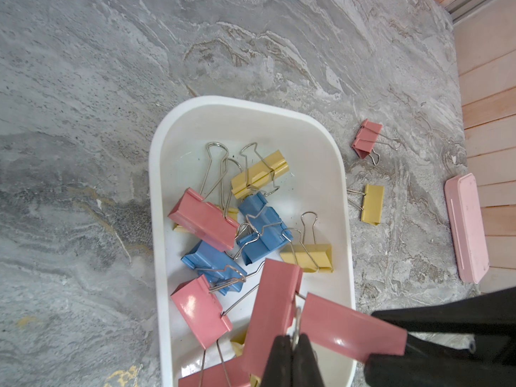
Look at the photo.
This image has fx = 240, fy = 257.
I'm curious how wide the blue clip at (x=203, y=257) is. Answer in a sentence.
A gripper closing on the blue clip at (x=203, y=257) needs an opening of about 2.4 cm.
